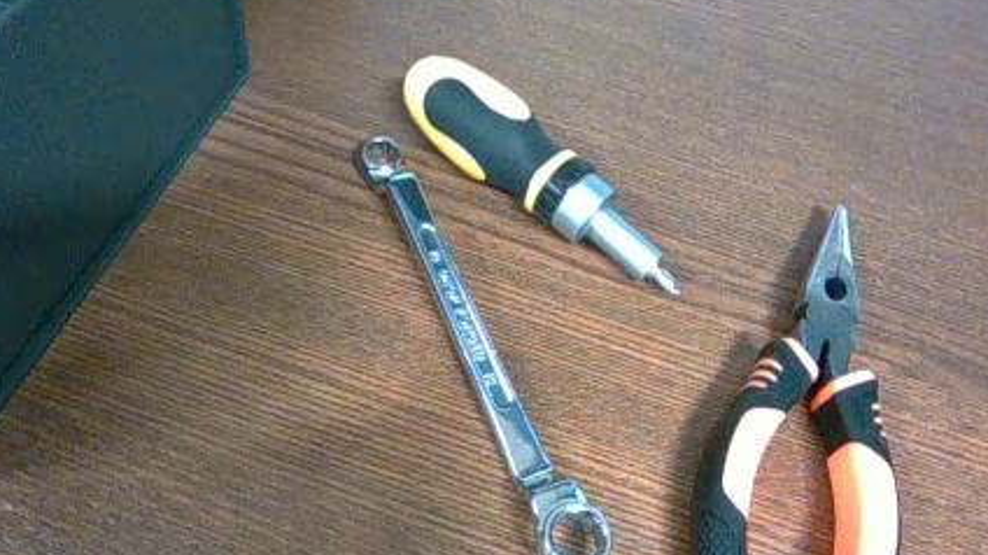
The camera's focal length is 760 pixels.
How wide must the gripper open to fit around the yellow-black screwdriver? Report lengths in centimeters.
~2.4 centimeters.
Give me the depth of the silver wrench. Report lengths in centimeters.
~20.4 centimeters.
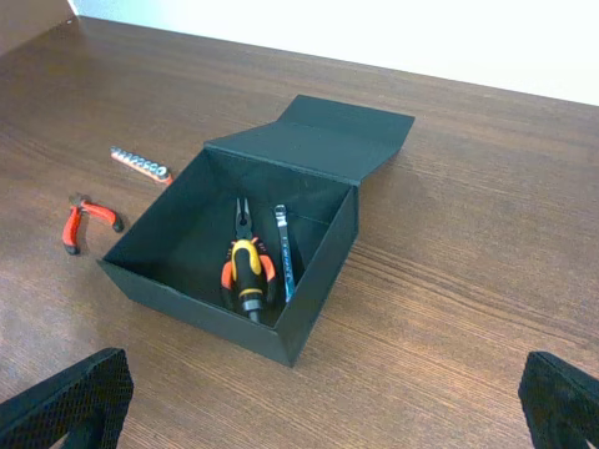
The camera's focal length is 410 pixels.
How wide must the gripper open to fit around the box? Report lengths in centimeters.
~21.1 centimeters.
Give me the depth of the box. Report lengths in centimeters.
~45.9 centimeters.
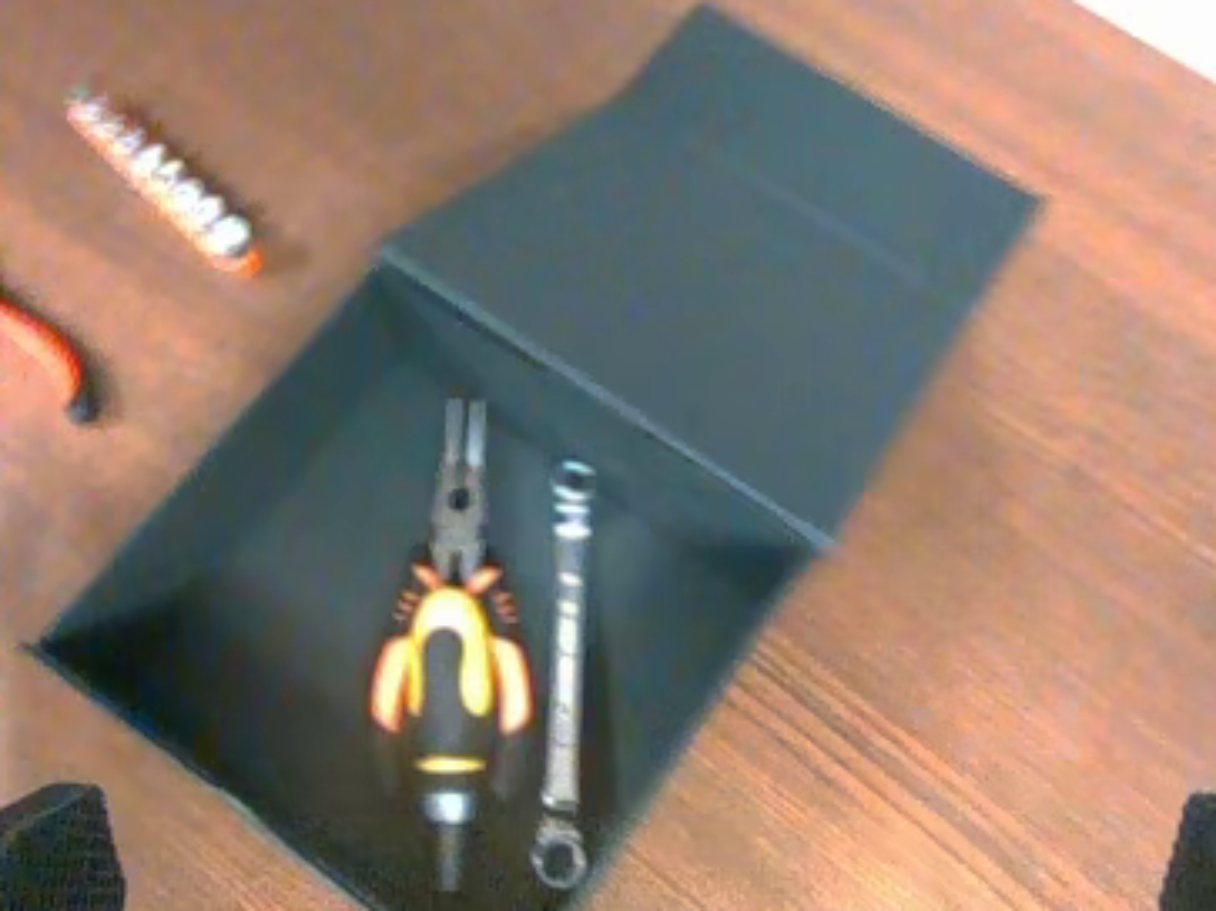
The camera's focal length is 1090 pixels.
Give me the depth of the box. Report lengths in centimeters.
~45.0 centimeters.
